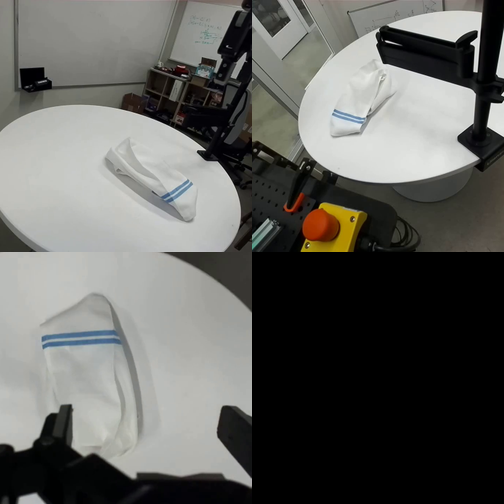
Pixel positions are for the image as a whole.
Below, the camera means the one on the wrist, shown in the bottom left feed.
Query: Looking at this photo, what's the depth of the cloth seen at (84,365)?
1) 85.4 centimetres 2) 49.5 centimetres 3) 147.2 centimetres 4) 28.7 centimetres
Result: 2)
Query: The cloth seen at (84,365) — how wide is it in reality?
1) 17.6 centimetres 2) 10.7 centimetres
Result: 1)
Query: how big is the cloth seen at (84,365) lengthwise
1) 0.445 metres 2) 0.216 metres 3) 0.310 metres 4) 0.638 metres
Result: 3)
